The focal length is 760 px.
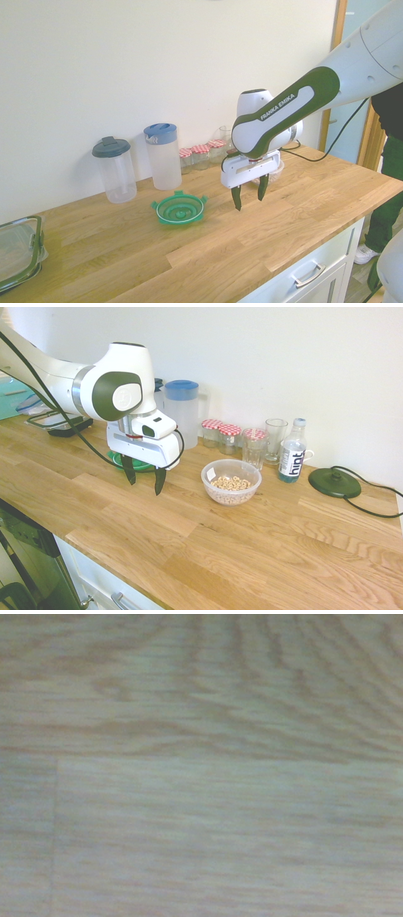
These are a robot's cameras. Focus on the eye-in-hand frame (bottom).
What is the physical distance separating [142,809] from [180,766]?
0.01 m

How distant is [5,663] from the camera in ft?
0.67

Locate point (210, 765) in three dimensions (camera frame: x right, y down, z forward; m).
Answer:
(0.002, 0.000, 0.200)

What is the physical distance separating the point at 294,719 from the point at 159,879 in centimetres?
5.4

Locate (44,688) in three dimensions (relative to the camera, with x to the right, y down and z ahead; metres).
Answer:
(-0.041, -0.020, 0.204)

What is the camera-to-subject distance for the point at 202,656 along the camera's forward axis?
0.20 m

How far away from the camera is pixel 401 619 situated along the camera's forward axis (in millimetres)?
195

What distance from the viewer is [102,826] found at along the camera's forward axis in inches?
8.03

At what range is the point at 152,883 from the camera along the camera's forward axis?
20.2cm

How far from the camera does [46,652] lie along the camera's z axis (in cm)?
20.4

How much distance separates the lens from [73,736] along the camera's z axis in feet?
0.67

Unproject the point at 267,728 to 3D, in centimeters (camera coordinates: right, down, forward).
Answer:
(1.7, -0.9, 19.8)

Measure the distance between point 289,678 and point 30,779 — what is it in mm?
73

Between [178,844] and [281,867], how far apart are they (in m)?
0.03

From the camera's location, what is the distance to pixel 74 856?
20.4cm

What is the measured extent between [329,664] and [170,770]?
50 mm

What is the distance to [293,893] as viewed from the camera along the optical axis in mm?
199

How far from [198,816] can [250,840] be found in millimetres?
15
